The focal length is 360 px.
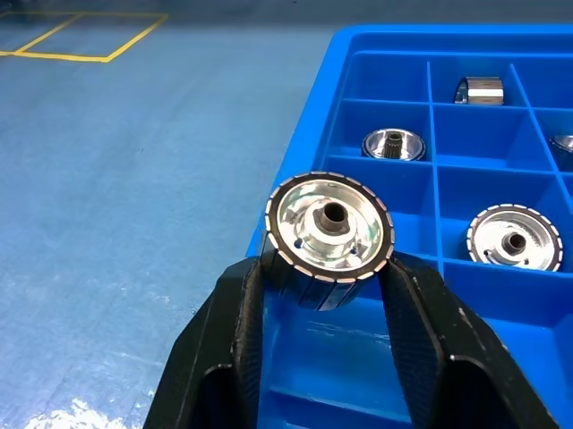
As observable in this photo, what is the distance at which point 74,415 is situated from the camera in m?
0.15

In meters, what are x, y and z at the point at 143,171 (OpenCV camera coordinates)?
(-0.110, -0.035, 0.273)

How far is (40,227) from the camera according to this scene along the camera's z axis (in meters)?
0.24

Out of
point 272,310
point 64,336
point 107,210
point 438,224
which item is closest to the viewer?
point 272,310

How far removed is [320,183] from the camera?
10.9 cm

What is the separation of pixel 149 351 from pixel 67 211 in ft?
0.44

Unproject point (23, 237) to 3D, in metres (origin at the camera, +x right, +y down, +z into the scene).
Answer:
(-0.174, 0.014, 0.232)

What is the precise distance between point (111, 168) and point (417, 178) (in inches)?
9.03

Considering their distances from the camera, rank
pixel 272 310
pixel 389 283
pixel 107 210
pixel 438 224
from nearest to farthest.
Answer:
pixel 389 283
pixel 272 310
pixel 438 224
pixel 107 210

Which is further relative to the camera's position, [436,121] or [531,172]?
[436,121]

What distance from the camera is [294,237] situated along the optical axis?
97 millimetres

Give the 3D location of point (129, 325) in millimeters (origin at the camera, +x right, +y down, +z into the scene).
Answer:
(-82, 57, 183)

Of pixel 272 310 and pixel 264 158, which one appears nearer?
pixel 272 310

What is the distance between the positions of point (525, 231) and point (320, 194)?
4.34 inches

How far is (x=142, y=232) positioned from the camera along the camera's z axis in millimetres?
229

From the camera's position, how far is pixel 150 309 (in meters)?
0.19

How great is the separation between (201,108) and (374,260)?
0.28 m

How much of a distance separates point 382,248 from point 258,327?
4.0 centimetres

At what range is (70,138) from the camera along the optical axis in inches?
12.36

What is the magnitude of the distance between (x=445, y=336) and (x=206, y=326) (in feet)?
0.15

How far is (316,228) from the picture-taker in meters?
0.10

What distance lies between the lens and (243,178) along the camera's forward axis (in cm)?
25.9

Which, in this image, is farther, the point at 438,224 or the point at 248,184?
the point at 248,184
